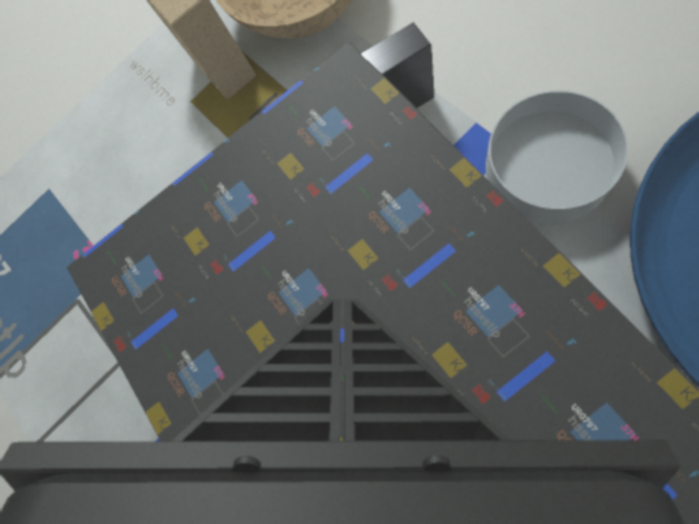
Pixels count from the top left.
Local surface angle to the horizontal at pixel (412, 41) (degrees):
0
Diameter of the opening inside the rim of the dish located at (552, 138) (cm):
7.1
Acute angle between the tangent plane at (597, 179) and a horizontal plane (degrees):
0
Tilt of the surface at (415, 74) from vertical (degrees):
0
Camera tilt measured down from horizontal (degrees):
71
